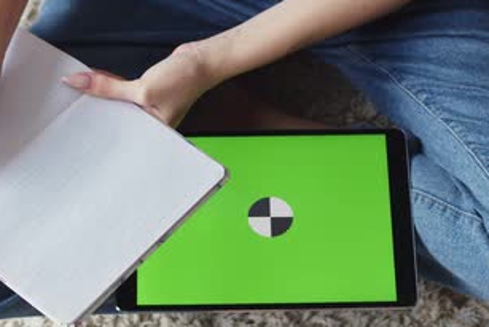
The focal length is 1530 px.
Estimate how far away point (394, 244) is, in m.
1.286
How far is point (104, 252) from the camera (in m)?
1.170
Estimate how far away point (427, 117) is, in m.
1.354
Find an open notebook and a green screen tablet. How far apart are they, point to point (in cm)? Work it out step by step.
Open notebook: at (39, 177), depth: about 120.2 cm
Green screen tablet: at (289, 228), depth: about 129.8 cm
Gap across the image: about 20.3 cm
Depth gap = 129.8 - 120.2 = 9.6 cm
Straight-line distance = sqrt(gap across the image^2 + depth gap^2) = sqrt(20.3^2 + 9.6^2) = 22.5 cm
